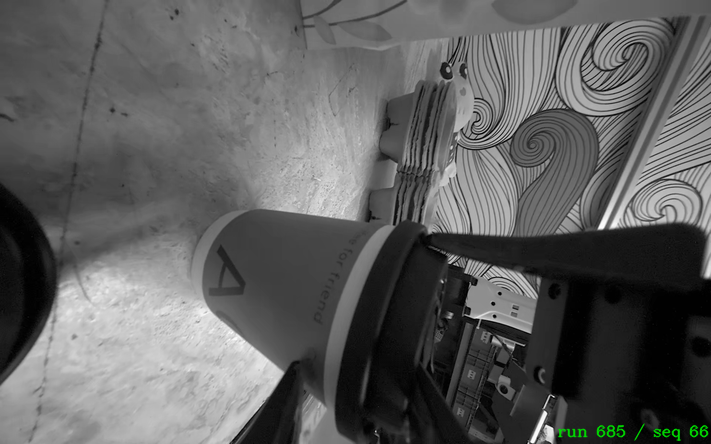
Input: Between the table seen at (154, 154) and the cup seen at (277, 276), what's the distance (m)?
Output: 0.076 meters
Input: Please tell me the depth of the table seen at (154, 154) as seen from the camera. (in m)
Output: 0.110 meters
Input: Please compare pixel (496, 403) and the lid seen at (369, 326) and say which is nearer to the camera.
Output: the lid seen at (369, 326)
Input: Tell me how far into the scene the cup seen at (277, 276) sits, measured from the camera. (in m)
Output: 0.101 meters
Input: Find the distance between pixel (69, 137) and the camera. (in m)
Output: 0.087 meters
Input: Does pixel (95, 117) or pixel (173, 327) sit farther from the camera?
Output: pixel (173, 327)
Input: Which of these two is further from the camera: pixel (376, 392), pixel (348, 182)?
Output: pixel (348, 182)
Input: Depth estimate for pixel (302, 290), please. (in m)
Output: 0.093 meters
